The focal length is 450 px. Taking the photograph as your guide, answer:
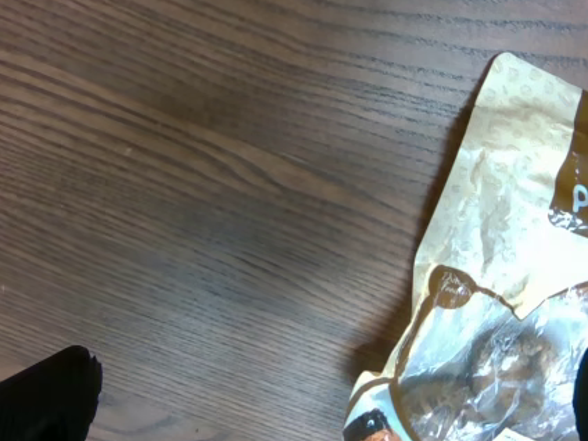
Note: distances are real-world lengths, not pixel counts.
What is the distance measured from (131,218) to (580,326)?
218 millimetres

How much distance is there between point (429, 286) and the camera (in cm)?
21.2

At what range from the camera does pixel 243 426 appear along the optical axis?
0.853 ft

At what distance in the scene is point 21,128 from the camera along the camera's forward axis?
0.22 metres

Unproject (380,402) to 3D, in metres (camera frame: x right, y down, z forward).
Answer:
(0.042, 0.087, 0.214)

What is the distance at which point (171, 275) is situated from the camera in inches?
9.20

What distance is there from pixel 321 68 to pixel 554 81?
104 millimetres

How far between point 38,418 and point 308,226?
0.501 feet

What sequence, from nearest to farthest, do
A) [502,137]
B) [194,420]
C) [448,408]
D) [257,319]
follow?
[502,137] < [448,408] < [257,319] < [194,420]

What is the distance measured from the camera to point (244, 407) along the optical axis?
255mm

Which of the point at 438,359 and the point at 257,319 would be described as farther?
the point at 257,319

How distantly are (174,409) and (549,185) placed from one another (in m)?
0.23

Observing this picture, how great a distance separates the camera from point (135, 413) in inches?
10.33

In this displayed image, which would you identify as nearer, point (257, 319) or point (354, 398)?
point (354, 398)

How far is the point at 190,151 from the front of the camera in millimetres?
213

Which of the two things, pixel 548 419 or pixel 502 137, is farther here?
pixel 548 419

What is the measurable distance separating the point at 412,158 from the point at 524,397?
4.87 inches

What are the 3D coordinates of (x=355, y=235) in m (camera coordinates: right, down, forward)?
(0.030, 0.007, 0.220)

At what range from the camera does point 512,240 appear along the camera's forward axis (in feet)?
0.62

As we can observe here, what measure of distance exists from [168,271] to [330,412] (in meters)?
0.12

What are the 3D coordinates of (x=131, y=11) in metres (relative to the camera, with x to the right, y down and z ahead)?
(-0.070, -0.090, 0.197)

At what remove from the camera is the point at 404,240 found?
0.22 m

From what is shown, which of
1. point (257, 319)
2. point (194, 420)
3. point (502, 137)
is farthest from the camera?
point (194, 420)
